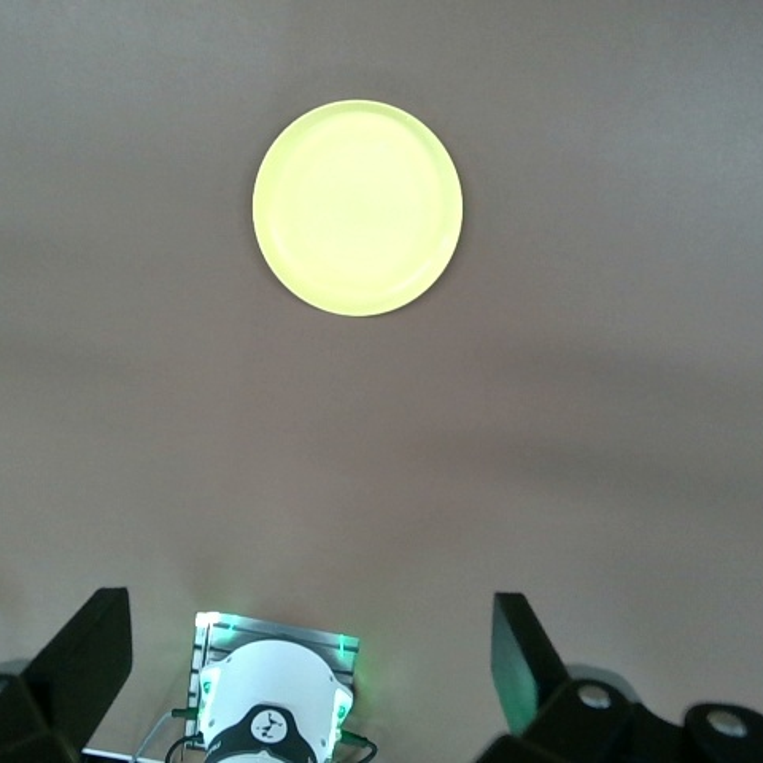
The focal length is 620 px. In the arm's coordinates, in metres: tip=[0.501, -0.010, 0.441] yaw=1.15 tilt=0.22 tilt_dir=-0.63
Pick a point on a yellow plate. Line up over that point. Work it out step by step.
Yellow plate: pixel (356, 199)
Going straight down, the gripper lands at: (363, 296)
Error right in the picture ≈ -0.004 m
Error up in the picture ≈ 0.088 m
Picture right, in the arm's axes = (cos(yaw), sin(yaw)) = (cos(1.15), sin(1.15)) = (0.408, 0.913)
Picture up, in the arm's axes = (-sin(yaw), cos(yaw)) = (-0.913, 0.408)
Move = error right × picture right + error up × picture up = -0.004 × (0.408, 0.913) + 0.088 × (-0.913, 0.408) = (-0.082, 0.032) m
Goal = tip + move = (0.501, -0.010) + (-0.082, 0.032) = (0.419, 0.022) m
Distance to move = √((-0.082)² + 0.032²) = 0.088 m
Lined up before the move (within 0.02 m)? 0.088 ≥ 0.02, so no
